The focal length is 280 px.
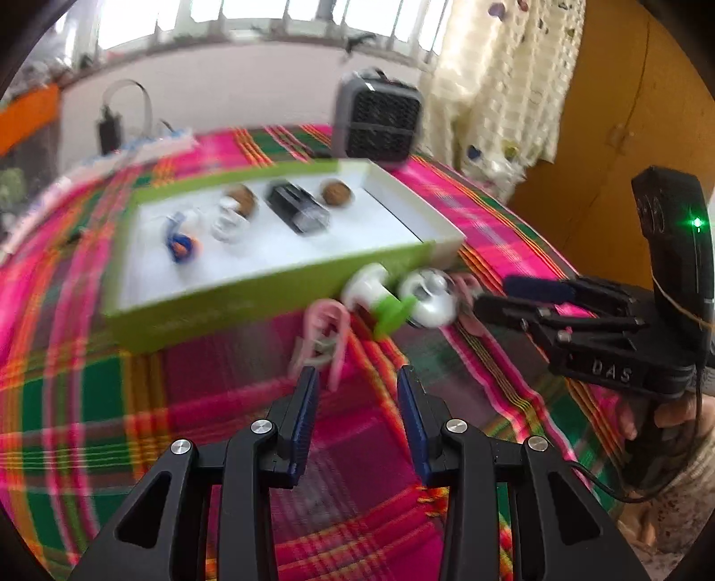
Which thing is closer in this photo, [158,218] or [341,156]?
[158,218]

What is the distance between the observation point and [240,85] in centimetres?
40.2

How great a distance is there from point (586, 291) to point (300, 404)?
7.57 inches

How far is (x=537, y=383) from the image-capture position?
0.523 feet

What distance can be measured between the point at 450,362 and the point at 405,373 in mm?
64

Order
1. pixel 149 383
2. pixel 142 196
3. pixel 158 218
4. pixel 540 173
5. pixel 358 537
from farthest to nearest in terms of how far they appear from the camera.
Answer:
pixel 540 173 > pixel 158 218 > pixel 142 196 > pixel 149 383 > pixel 358 537

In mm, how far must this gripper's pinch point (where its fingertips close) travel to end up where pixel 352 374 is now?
13

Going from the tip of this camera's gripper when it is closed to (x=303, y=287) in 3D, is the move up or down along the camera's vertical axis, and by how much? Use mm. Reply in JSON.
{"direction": "up", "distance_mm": 44}

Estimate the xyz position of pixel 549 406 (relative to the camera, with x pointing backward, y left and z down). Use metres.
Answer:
(-0.147, -0.133, 0.071)

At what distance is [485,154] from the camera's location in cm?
66.2

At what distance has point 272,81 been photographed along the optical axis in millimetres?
429

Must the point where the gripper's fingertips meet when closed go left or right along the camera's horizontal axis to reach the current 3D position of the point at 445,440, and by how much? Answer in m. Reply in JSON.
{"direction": "right", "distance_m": 0.027}

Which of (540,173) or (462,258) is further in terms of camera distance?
(540,173)

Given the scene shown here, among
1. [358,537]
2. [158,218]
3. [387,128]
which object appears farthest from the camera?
[387,128]

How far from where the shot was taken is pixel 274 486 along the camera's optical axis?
0.211ft

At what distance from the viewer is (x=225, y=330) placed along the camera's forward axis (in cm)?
14.3

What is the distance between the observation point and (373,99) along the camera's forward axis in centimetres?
26.1

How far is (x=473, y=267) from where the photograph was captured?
0.771 ft

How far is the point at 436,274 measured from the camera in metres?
0.174

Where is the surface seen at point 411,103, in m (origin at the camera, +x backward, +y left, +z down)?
(-0.275, -0.067, -0.253)

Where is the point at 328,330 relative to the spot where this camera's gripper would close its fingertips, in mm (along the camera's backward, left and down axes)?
(-17, 16, -21)

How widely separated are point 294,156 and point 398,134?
144mm

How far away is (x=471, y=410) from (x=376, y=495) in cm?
7.3

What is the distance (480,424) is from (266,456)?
4.67 inches

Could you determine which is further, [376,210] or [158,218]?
[376,210]

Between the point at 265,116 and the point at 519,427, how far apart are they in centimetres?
67.6

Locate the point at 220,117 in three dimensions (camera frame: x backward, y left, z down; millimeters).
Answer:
(-435, 292, -398)
